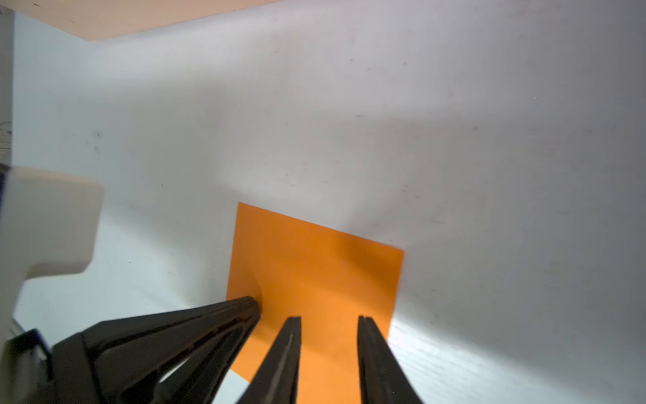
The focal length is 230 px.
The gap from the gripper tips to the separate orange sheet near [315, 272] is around 46 mm.
